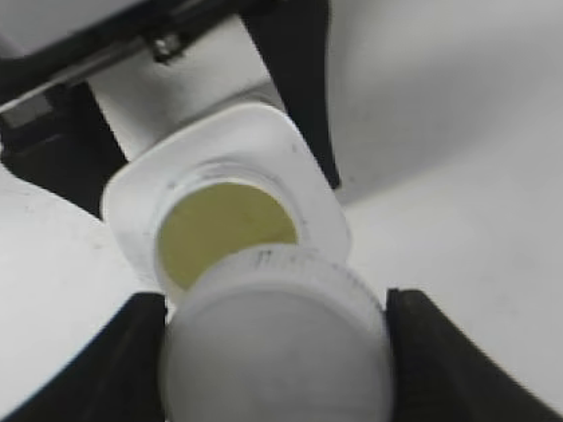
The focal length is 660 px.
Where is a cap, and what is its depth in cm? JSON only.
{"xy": [278, 386], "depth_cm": 10.2}
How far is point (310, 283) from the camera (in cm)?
10.0
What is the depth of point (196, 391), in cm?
10.4
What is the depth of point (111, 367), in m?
0.09
